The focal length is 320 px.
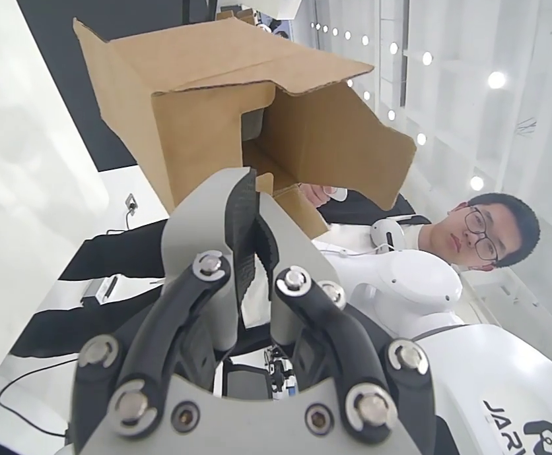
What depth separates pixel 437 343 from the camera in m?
0.363

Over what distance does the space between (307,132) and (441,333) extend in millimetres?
320

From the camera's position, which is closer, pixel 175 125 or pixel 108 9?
pixel 175 125

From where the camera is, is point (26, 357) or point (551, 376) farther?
point (26, 357)

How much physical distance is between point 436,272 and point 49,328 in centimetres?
113.3

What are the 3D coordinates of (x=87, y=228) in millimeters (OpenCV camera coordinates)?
(-342, 3, 547)

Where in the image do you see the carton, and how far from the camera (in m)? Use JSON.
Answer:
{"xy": [208, 108], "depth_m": 0.121}

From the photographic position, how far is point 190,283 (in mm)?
85

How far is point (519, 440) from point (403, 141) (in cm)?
27.6

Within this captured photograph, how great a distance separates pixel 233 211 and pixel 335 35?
8.316 meters

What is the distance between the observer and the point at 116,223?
1.843 m

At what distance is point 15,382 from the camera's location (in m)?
0.745

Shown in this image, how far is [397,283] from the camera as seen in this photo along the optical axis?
0.470 m

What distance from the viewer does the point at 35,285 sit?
0.419 m

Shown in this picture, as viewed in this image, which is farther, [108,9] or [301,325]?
[108,9]

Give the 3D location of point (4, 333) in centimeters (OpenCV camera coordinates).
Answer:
(-33.2, 13.3, 36.2)

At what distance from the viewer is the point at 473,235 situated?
732mm

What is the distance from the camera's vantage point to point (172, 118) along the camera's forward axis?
118 mm
